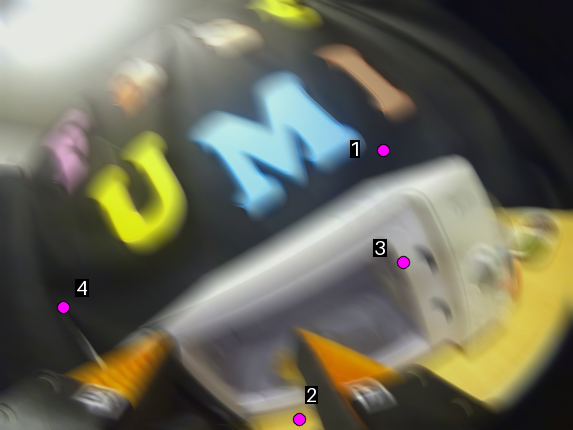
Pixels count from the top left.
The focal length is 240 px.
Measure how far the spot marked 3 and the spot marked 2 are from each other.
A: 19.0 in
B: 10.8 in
B
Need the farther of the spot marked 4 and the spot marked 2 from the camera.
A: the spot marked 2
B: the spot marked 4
B
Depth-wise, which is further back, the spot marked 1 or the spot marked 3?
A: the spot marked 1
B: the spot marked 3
A
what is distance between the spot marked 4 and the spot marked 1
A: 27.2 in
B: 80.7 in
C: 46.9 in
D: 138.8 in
C
